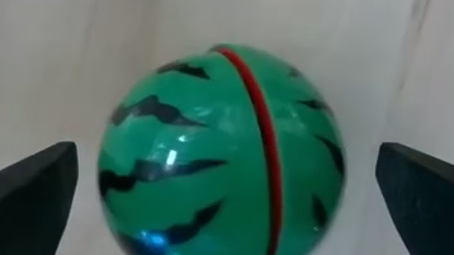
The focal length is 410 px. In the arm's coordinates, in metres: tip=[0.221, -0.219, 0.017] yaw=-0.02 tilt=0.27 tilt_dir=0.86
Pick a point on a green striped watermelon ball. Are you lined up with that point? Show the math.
Green striped watermelon ball: pixel (222, 176)
Spot straight below the gripper: (237, 164)
Offset right in the picture ≈ -0.010 m
Offset up in the picture ≈ 0.008 m, after correcting for the viewing angle (in raw pixels, the point is below the landing spot)
Picture right, in the arm's axes = (cos(yaw), sin(yaw)) = (cos(-0.02), sin(-0.02)) = (1.000, -0.020)
Picture up, in the arm's axes = (-sin(yaw), cos(yaw)) = (0.020, 1.000)
Move = offset right * picture right + offset up * picture up = -0.010 * (1.000, -0.020) + 0.008 * (0.020, 1.000) = (-0.010, 0.008) m
New position = tip + move = (0.221, -0.219) + (-0.010, 0.008) = (0.211, -0.211) m
Length of the move = sqrt((-0.010)^2 + 0.008^2) = 0.013 m
Lined up (within 0.02 m)? 0.013 < 0.02, so yes
